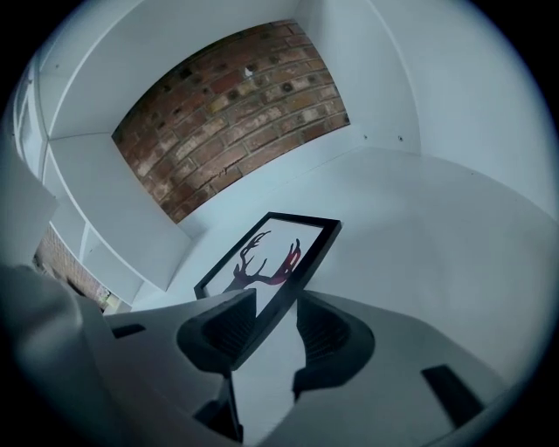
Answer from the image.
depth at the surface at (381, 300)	86 mm
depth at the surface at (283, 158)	367 mm
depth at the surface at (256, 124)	374 mm
